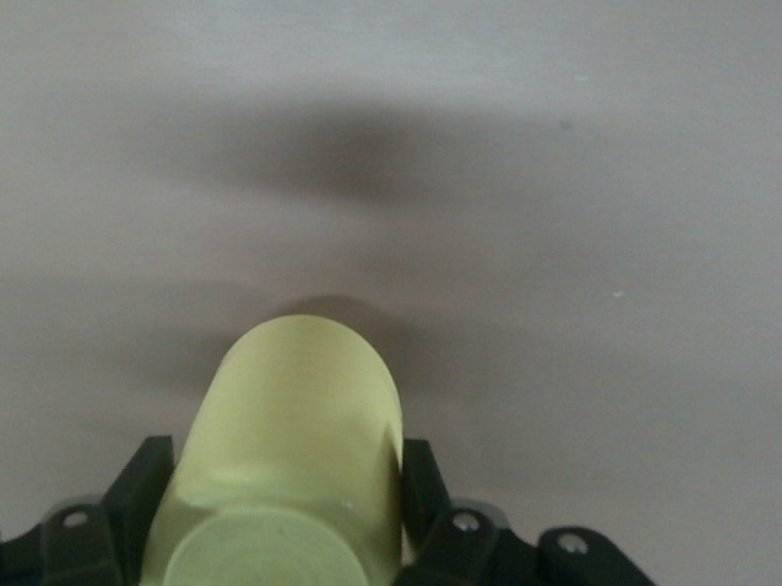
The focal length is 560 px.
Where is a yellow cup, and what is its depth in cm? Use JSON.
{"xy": [277, 515], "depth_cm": 10.5}
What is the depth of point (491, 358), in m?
0.230
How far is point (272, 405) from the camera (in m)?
0.130
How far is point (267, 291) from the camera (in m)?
0.229
